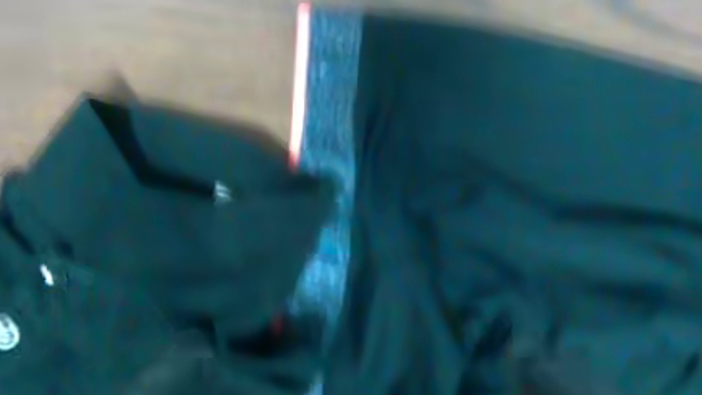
Q1. How far off is the surface at (308, 201) from whoever took this picture, in inches?
A1. Approximately 12.2 inches

Q2. How far off is the surface at (321, 269) from whoever took this picture, in inches?
A2. Approximately 12.8 inches

Q3. How far off is the surface at (311, 303) from whoever took this picture, in inches?
A3. Approximately 12.7 inches

